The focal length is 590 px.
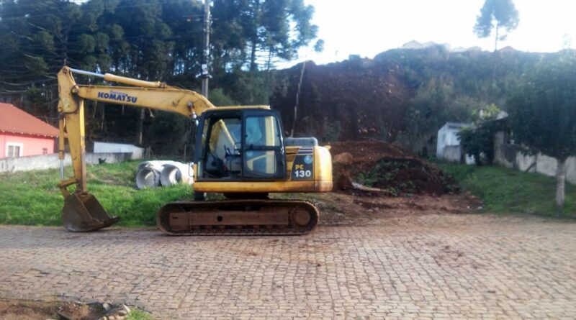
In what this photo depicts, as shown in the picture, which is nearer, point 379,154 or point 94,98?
point 94,98

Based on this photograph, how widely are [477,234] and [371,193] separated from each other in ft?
28.3

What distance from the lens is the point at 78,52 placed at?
37.8 m

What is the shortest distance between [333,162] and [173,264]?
1580cm

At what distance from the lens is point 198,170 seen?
1185cm

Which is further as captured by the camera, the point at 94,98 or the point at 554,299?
the point at 94,98

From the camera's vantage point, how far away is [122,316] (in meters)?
6.43

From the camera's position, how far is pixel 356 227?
524 inches

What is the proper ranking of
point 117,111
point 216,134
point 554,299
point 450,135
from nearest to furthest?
point 554,299
point 216,134
point 450,135
point 117,111

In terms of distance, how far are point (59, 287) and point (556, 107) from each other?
42.2 ft

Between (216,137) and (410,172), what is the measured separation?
1294 centimetres

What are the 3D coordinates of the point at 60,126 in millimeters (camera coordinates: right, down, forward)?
(-4996, -744, 12914)

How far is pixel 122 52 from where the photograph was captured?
40.1 meters

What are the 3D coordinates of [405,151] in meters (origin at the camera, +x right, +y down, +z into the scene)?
(6.14, -0.45, 30.64)

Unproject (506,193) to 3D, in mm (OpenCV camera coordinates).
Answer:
(6914, 1048, 18578)

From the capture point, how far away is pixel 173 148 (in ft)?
136

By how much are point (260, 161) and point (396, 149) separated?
19111 mm

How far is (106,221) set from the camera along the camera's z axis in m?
12.9

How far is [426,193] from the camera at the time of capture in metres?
21.6

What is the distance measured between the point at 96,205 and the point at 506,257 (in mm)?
8644

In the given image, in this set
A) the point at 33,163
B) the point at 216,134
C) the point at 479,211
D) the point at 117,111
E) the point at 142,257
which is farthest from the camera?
the point at 117,111

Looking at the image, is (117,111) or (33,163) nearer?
(33,163)

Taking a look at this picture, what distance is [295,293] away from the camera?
24.0 feet
